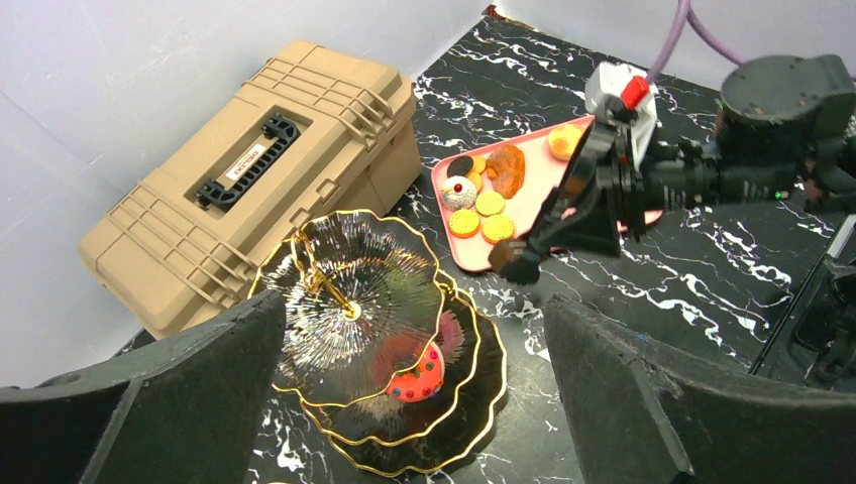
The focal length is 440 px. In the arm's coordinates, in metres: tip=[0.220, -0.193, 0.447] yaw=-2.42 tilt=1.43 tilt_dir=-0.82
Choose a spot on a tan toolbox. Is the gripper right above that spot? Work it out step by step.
Tan toolbox: pixel (301, 153)
Spot straight below the gripper: (488, 448)
Gap right in the image: about -0.186 m
Gap up in the image: about 0.301 m
Image right, in the arm's axes = (cos(yaw), sin(yaw)) = (cos(-2.42), sin(-2.42)) = (-0.751, -0.661)
Image up, in the arm's axes = (-sin(yaw), cos(yaw)) = (0.661, -0.751)
Move = gap right * image right + gap up * image up = -0.186 * (-0.751, -0.661) + 0.301 * (0.661, -0.751) = (0.339, -0.103) m
Goal = tip + move = (0.220, -0.193) + (0.339, -0.103) = (0.559, -0.296) m
Length of the move = sqrt(0.339^2 + (-0.103)^2) = 0.354 m
Lined up (within 0.02 m)? 0.354 >= 0.02, so no
